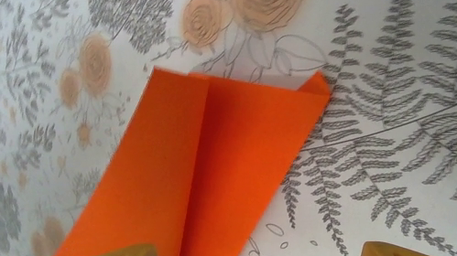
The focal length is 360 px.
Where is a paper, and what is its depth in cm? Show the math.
Location: (211, 176)
Endpoints: (121, 143), (257, 222)
Apparent span = √((257 - 121)² + (222 - 143)²) = 157 px
True span ≈ 7.1 cm
Distance = focal length × true span / apparent span = 360 × 7.1 / 157 = 16.3 cm
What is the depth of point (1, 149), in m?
0.374
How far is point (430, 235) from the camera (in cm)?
12.5
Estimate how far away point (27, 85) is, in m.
0.317
